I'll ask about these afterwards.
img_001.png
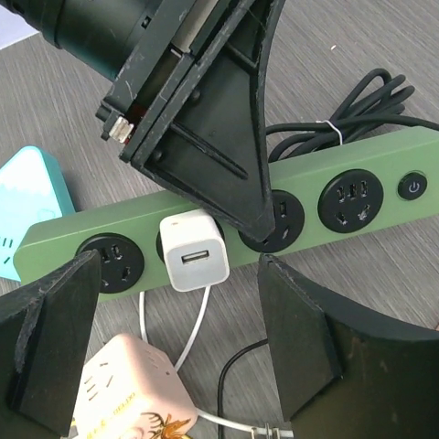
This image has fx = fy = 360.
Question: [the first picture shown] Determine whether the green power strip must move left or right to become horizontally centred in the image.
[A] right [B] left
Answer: B

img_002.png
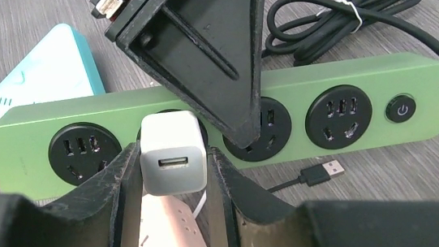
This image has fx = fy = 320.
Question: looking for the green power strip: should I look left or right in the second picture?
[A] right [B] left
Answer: B

